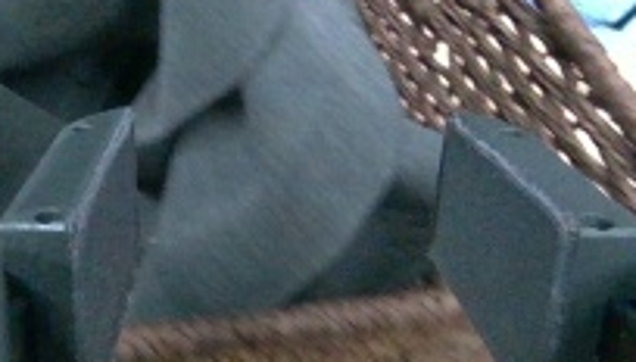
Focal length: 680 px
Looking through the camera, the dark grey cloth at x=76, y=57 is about 19 cm away.
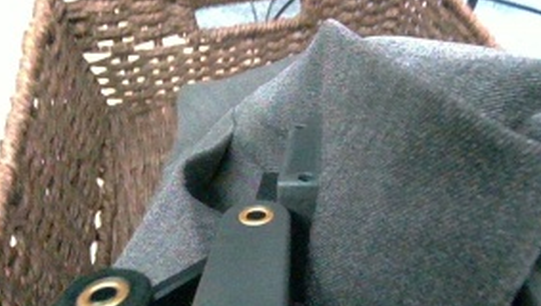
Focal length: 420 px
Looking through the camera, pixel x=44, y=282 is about 20 cm away.
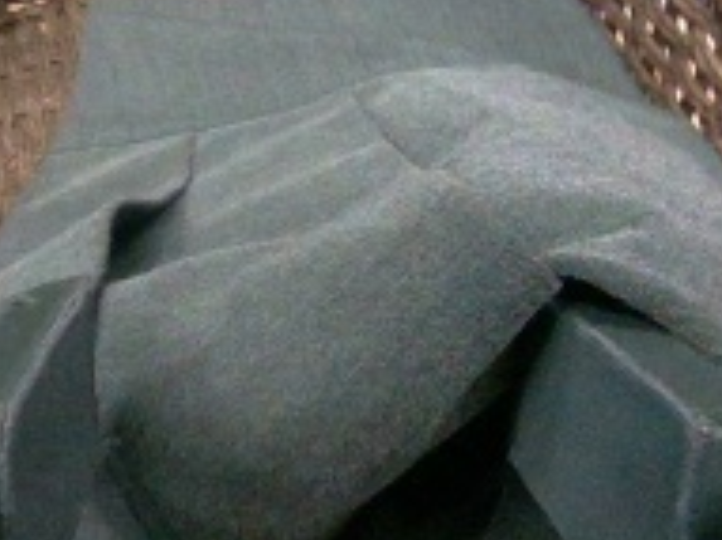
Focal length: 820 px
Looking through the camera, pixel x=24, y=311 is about 9 cm away.
